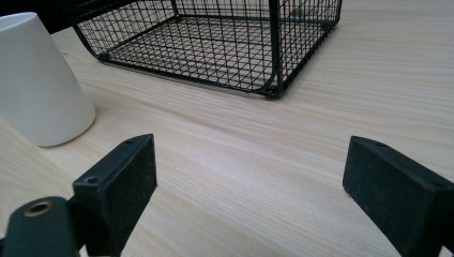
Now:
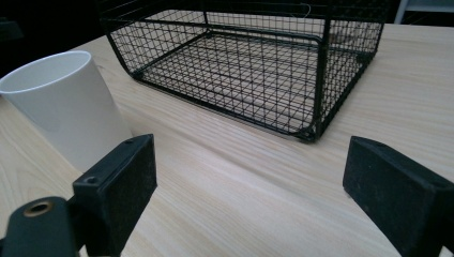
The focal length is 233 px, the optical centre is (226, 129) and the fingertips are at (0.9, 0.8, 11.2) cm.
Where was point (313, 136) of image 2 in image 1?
[276, 92]
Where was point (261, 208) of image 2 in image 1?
[226, 159]
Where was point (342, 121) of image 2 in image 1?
[306, 79]
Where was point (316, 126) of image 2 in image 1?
[278, 83]
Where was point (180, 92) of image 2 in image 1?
[146, 67]
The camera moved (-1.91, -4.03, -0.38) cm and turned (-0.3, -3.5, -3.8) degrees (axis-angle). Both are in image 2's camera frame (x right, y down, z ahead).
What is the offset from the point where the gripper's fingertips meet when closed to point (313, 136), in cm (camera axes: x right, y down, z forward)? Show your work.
Same point in image 1: (276, 92)
Lens distortion: small
Corrected for the turn = (276, 92) rotated by (0.3, 3.5, 3.8) degrees = (294, 94)
Parallax in y = 94 - 136 = -42 px
Pixels from centre = 94 - 129 = -35 px
Depth = (focal length × move down - pixels from centre × move ahead) / parallax = (233 × (-4.03) - (-35) × (-0.38)) / (-42) = (-938.99 - 13.3) / (-42) = -952.29 / (-42) = 22.7 cm
Right of the camera = (x - centre x) × depth / focal length = (313 - 226) × 22.7 / 233 = 8.5 cm
Down from the camera = (y - centre y) × depth / focal length = (136 - 129) × 22.7 / 233 = 0.7 cm
From the fingertips = (right, down, depth) - fingertips = (8.5, 0.7, 22.7) - (0.9, 0.8, 11.2) = (7.6, -0.1, 11.5) cm
Between the fingers? no
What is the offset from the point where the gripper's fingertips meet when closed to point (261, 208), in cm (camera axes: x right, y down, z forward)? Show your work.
Same point in image 1: (226, 159)
Lens distortion: small
Corrected for the turn = (226, 159) rotated by (0.3, 3.5, 3.8) degrees = (238, 158)
Parallax in y = 158 - 208 = -50 px
Pixels from centre = 158 - 129 = 29 px
Depth = (focal length × move down - pixels from centre × move ahead) / parallax = (233 × (-4.03) - 29 × (-0.38)) / (-50) = (-938.99 - (-11.02)) / (-50) = -927.97 / (-50) = 18.6 cm
Right of the camera = (x - centre x) × depth / focal length = (261 - 226) × 18.6 / 233 = 2.8 cm
Down from the camera = (y - centre y) × depth / focal length = (208 - 129) × 18.6 / 233 = 6.3 cm
From the fingertips = (right, down, depth) - fingertips = (2.8, 6.3, 18.6) - (0.9, 0.8, 11.2) = (1.9, 5.5, 7.4) cm
Between the fingers? no
